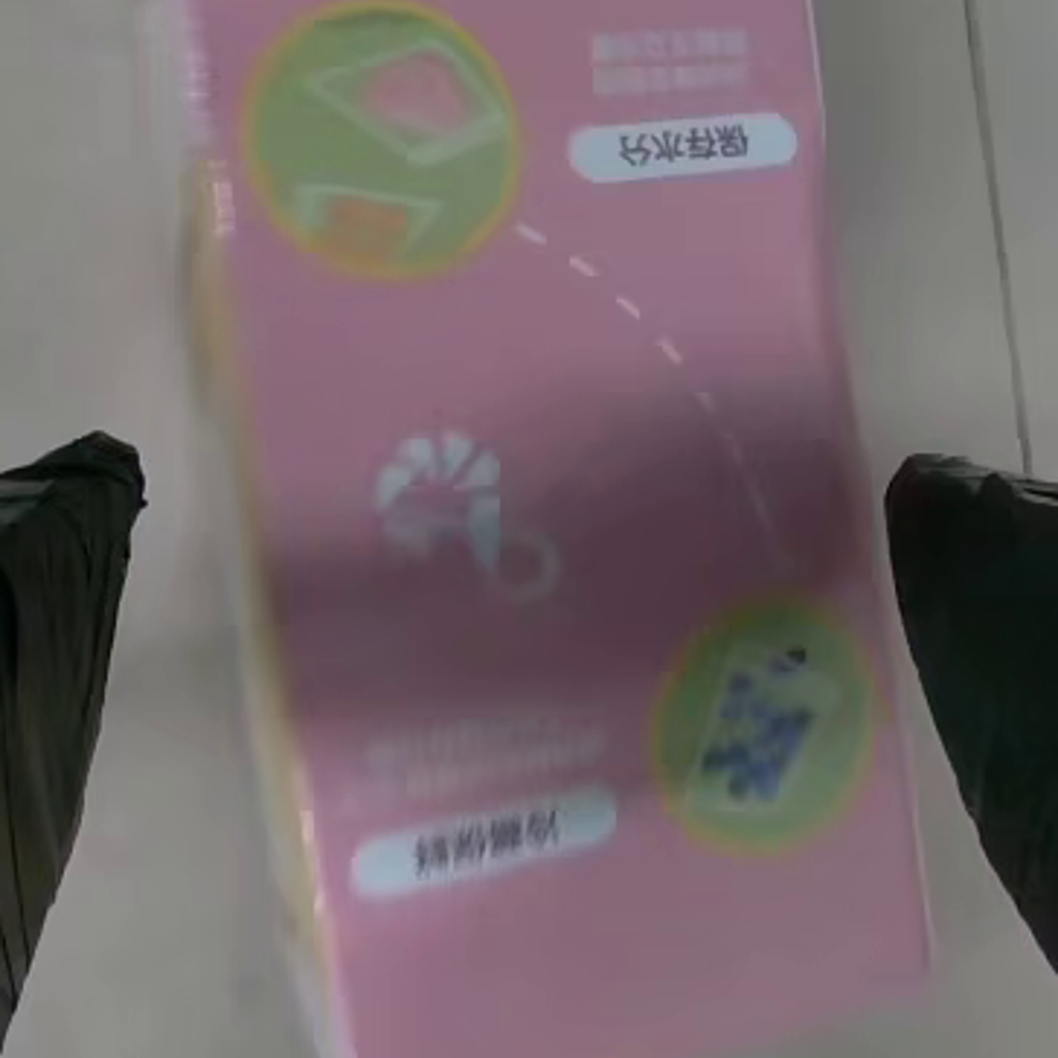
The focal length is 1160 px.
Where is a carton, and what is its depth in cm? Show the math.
Position in the image: (524, 332)
Endpoints: (231, 412), (837, 333)
Size in the image = sqrt((837 - 231)**2 + (412 - 333)**2) = 611 px
True size ~ 5.1 cm
Distance = focal length * true size / size in the image = 1160 * 5.1 / 611 = 9.7 cm
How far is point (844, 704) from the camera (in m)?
0.096
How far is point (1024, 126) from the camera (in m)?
0.153
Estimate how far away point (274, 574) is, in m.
0.087
